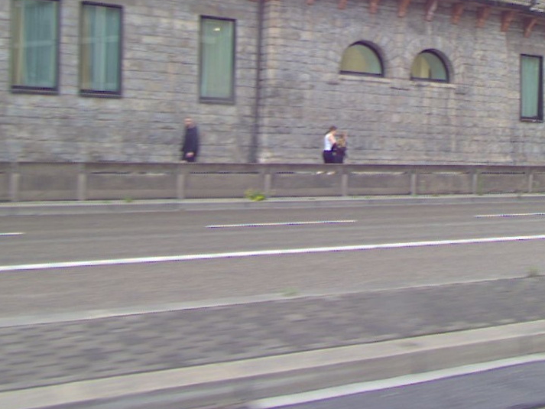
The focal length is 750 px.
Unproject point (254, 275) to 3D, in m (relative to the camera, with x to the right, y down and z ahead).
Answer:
(-0.16, 0.70, 7.87)

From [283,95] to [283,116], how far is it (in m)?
0.60

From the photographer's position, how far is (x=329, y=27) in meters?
22.0

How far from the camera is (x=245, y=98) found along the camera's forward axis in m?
21.6

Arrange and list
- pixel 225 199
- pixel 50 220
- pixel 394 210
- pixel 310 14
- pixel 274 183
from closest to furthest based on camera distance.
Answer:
pixel 50 220 < pixel 394 210 < pixel 225 199 < pixel 274 183 < pixel 310 14

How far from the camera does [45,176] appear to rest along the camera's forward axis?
1567 cm

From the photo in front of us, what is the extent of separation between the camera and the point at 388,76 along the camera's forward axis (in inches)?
907

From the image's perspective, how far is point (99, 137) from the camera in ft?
64.9

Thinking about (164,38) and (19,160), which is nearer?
(19,160)

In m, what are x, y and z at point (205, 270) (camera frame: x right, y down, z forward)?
(-0.69, 0.66, 8.11)

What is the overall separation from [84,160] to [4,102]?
13.5 ft

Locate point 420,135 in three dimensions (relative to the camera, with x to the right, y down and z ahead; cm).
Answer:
(475, -211, 2368)

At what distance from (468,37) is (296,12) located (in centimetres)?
649

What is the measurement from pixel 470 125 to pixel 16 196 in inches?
592

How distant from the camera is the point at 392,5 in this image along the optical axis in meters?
22.9

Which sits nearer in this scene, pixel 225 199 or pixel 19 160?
pixel 19 160

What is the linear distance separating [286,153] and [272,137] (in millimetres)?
606

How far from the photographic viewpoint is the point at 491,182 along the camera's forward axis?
21.0 meters

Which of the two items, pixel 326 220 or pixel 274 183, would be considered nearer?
pixel 326 220

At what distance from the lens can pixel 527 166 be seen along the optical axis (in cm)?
2148

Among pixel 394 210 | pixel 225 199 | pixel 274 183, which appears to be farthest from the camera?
pixel 274 183

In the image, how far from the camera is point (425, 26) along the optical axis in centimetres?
2356

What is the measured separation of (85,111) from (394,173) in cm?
812
